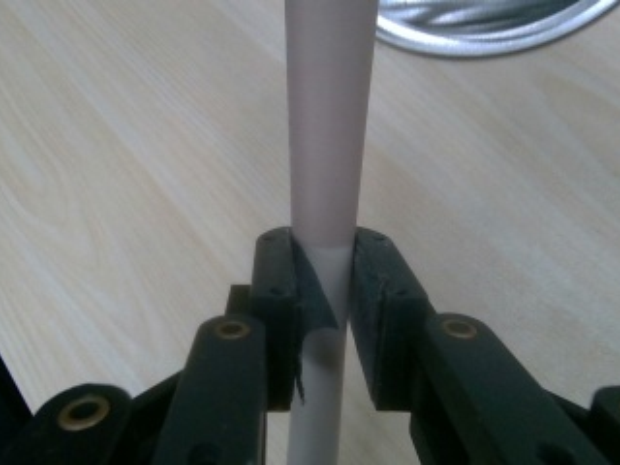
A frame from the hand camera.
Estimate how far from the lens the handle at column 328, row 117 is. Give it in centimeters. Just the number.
7.3

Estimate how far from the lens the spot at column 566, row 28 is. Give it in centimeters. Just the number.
18.2

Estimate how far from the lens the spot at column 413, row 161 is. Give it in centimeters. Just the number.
18.1

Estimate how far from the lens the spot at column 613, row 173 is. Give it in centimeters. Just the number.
16.8

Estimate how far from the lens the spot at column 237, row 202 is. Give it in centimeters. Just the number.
18.9

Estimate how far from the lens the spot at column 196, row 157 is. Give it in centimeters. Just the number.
19.8

